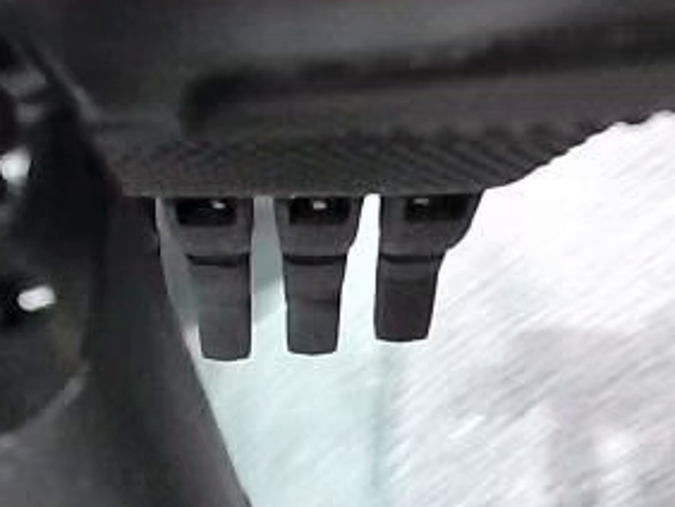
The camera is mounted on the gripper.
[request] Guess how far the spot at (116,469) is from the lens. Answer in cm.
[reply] 6.1 centimetres
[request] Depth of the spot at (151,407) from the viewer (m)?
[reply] 0.064 metres
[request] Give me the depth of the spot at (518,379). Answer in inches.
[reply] 25.0 inches
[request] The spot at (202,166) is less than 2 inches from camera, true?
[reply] No
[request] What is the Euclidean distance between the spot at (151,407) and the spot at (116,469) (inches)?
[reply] 0.3 inches
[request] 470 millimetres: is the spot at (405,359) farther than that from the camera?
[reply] Yes
